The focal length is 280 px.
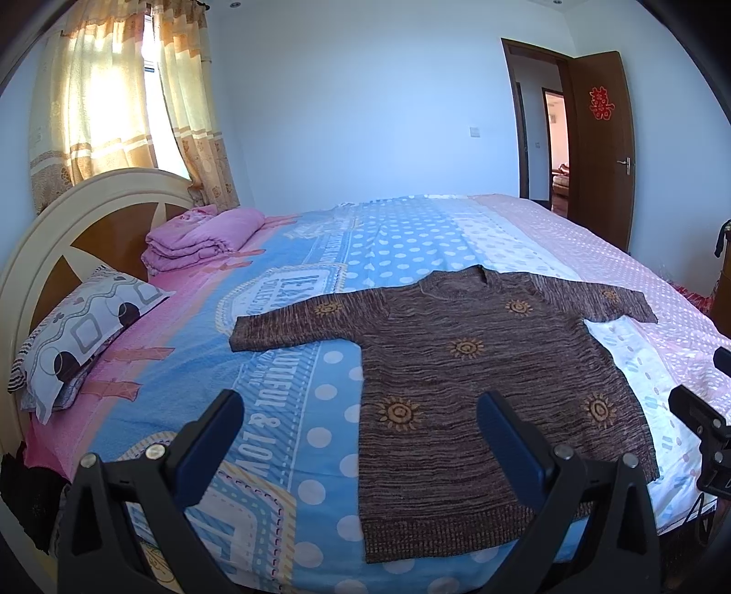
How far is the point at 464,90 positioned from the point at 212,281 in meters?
2.440

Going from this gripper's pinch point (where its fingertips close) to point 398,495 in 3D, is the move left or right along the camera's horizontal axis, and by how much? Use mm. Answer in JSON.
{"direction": "right", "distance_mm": 42}

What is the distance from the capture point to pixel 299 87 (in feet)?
5.884

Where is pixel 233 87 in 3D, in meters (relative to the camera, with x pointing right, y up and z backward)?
(-1.129, 2.049, -1.754)

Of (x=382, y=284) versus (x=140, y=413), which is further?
(x=382, y=284)

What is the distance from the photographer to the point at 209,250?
1.003 metres

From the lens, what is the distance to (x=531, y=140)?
9.892ft

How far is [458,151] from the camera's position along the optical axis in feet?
6.635

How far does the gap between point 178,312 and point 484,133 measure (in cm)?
255.8

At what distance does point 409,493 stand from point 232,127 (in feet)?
9.017

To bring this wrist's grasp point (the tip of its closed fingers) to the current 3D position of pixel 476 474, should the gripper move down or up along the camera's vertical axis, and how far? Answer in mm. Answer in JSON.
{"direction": "down", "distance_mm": 134}

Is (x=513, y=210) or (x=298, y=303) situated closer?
(x=298, y=303)

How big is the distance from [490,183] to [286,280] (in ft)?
7.436

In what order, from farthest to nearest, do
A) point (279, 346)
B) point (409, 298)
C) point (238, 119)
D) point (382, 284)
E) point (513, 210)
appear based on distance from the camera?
point (238, 119) → point (513, 210) → point (382, 284) → point (409, 298) → point (279, 346)

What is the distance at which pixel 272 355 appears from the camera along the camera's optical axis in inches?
17.78

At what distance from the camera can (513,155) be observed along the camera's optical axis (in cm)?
195.8

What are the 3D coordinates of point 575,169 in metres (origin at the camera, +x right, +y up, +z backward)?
(2.279, 1.476, -1.957)

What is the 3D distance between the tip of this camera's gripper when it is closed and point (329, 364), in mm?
295

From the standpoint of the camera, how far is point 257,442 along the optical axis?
0.307m

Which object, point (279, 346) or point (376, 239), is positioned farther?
point (376, 239)

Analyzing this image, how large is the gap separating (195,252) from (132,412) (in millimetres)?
830

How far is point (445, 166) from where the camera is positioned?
6.903 ft

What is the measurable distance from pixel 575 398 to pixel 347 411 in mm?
306

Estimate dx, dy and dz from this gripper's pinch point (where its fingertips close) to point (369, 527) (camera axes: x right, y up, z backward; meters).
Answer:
(0.012, -0.175, -0.082)

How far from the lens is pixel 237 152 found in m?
1.990

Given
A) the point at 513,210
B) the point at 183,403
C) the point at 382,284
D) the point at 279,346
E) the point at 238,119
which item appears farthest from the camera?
the point at 238,119

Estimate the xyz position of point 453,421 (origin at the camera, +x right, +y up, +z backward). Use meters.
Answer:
(0.112, -0.129, -0.295)
